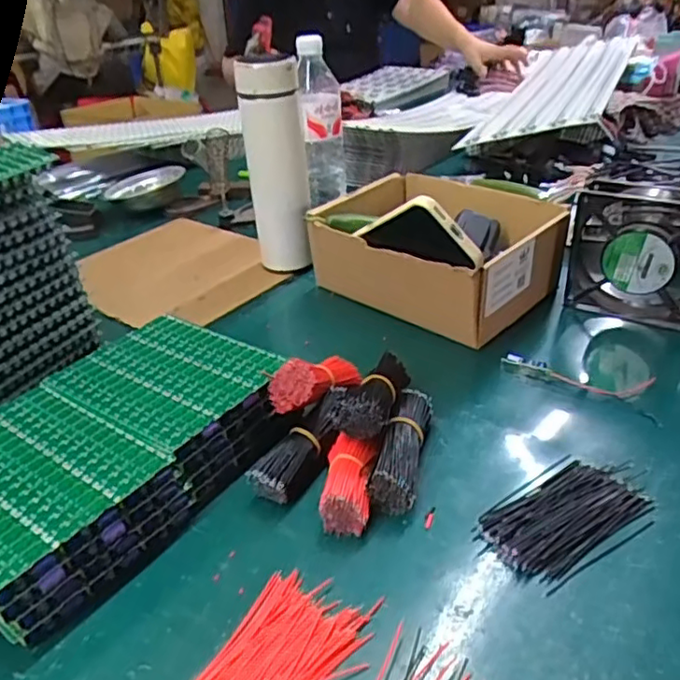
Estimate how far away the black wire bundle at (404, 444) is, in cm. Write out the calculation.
Opposite edges: (412, 389), (387, 514)
True span ≈ 9.1 cm
Apparent span = √((412 − 387)² + (514 − 389)²) = 127 px
Focal length ≈ 620 px
Depth = focal length × true span / apparent span = 620 × 9.1 / 127 = 44.4 cm
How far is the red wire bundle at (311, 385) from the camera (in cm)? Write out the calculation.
Opposite edges: (271, 405), (356, 367)
True span ≈ 7.3 cm
Apparent span = √((356 − 271)² + (405 − 367)²) = 93 px
Depth = focal length × true span / apparent span = 620 × 7.3 / 93 = 48.7 cm
